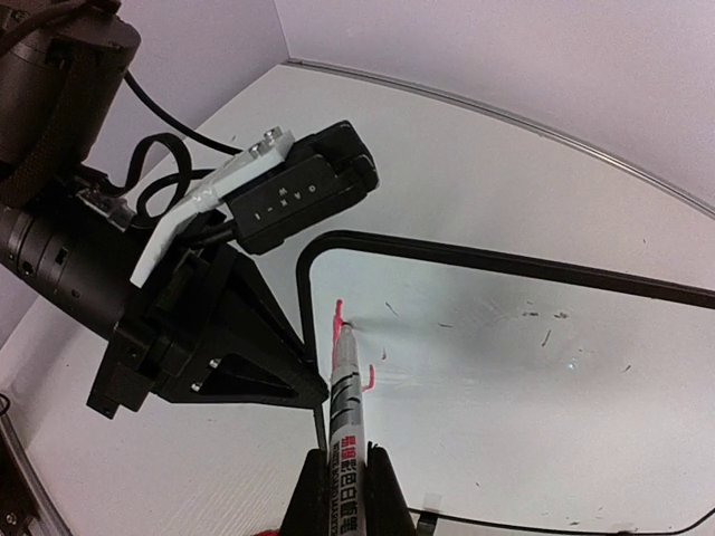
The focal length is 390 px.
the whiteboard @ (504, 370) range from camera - 14.2 cm
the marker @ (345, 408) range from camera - 10.5 cm
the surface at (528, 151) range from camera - 43.7 cm
